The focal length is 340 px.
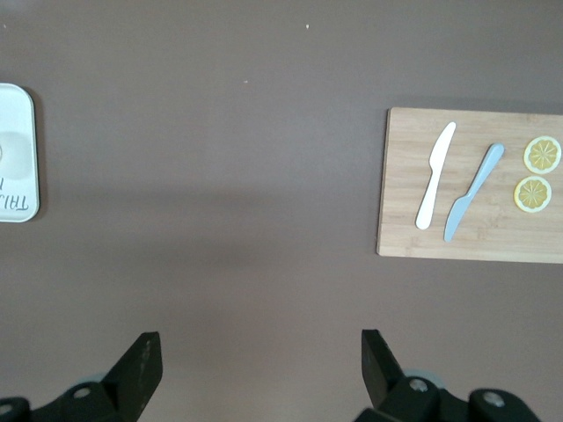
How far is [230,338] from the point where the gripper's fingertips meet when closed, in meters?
0.467

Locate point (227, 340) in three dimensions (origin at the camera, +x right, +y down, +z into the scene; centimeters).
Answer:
(-9.9, 22.5, 59.6)

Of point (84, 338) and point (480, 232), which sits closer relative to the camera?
point (480, 232)

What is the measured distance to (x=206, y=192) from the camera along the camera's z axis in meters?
0.560

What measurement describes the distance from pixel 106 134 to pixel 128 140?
37 millimetres

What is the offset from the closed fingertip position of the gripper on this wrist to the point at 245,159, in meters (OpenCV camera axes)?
(-0.050, -0.145, 0.389)

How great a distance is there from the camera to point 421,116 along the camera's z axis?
1.735 ft

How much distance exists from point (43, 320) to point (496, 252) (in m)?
0.786

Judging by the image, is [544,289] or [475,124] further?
[544,289]

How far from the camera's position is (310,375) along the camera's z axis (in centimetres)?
60.4

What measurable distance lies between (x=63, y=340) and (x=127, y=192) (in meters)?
0.294

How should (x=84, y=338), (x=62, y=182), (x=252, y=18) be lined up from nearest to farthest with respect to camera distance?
(x=252, y=18) < (x=62, y=182) < (x=84, y=338)

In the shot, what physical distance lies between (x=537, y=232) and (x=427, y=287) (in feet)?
0.647

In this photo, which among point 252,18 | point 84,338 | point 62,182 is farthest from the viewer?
point 84,338

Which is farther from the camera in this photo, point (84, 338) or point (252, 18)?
point (84, 338)

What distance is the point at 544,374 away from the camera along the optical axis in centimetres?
60.0

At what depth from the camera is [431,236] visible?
0.557 meters

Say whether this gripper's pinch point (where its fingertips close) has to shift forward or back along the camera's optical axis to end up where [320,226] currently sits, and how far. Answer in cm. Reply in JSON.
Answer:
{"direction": "forward", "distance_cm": 40.3}

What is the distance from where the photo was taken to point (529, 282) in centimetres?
57.7

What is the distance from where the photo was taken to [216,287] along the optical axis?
1.911 feet

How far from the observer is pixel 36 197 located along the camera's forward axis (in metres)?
0.559

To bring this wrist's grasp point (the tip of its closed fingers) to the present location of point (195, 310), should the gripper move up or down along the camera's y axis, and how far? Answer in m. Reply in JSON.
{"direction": "down", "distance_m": 0.111}

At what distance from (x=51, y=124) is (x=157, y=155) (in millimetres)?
179

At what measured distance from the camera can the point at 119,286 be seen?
58.3 cm

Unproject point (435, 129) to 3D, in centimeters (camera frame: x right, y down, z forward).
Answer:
(23.7, -13.0, 53.2)

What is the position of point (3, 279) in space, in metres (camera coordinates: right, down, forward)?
(-0.483, 0.115, 0.582)

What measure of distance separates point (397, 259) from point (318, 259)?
0.134 m
